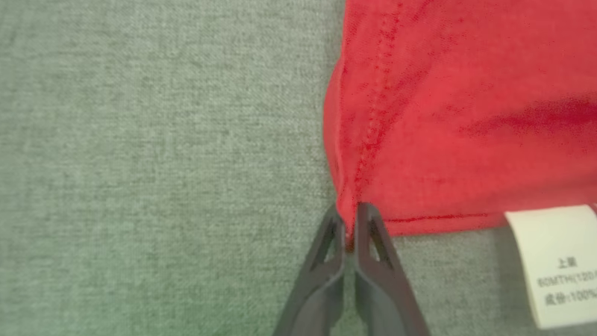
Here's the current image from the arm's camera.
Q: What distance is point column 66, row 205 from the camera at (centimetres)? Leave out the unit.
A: 10.1
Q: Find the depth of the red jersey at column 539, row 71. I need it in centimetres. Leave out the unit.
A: 11.3
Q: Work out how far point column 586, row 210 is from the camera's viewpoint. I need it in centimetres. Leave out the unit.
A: 10.2
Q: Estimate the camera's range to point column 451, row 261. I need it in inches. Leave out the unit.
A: 3.9
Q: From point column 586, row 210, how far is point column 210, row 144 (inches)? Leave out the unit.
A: 4.7
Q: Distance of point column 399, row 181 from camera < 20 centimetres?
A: yep
